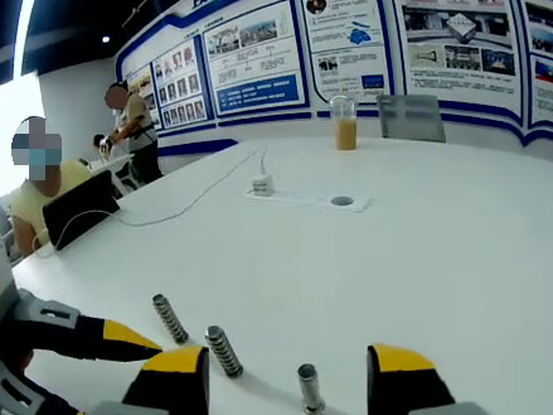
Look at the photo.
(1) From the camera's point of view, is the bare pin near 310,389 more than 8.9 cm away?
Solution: Yes
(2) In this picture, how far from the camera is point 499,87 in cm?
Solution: 125.1 cm
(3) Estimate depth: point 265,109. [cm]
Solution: 253.3 cm
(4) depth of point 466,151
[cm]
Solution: 70.1 cm
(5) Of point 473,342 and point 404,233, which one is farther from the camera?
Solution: Point 404,233
